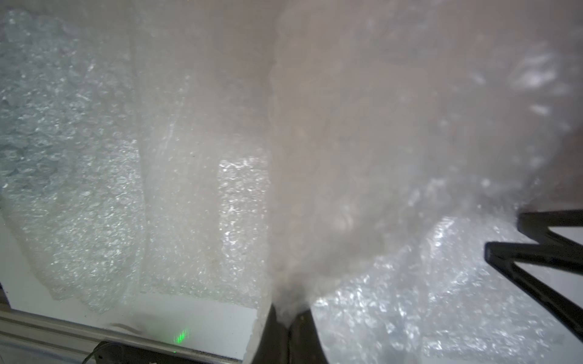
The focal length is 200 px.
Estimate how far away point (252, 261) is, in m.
0.20
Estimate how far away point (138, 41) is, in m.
0.15
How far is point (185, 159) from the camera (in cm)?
17.9
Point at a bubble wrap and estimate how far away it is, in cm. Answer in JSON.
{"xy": [71, 176], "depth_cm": 20.2}
